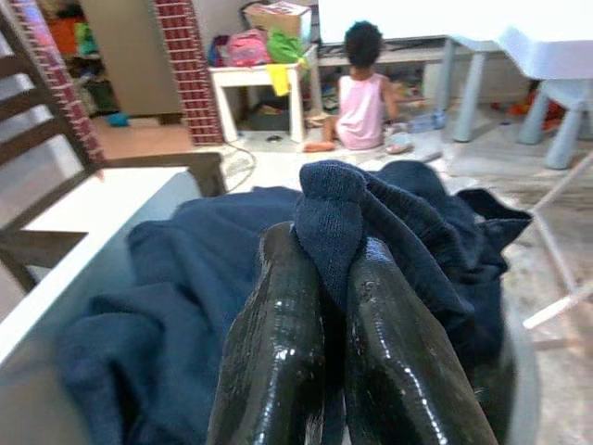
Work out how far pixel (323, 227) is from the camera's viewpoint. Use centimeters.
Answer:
7.5 cm.
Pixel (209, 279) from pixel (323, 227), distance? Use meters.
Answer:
0.202 m.
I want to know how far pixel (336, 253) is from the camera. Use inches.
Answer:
2.9 in.
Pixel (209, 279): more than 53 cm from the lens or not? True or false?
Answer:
False.
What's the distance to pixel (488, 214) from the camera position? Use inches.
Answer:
13.8 in.
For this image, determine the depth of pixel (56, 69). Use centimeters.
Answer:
103.0 cm.
